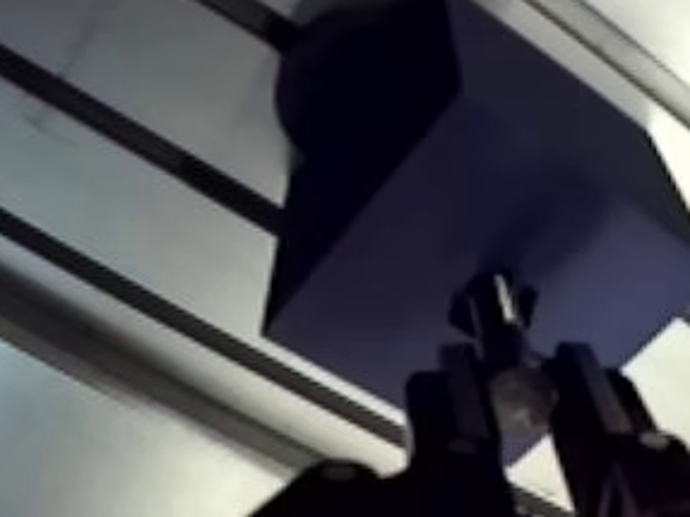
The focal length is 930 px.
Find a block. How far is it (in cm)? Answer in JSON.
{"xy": [470, 191], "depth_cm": 18.5}
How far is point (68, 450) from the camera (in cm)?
31.5
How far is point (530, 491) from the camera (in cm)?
34.0
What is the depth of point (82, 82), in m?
0.247
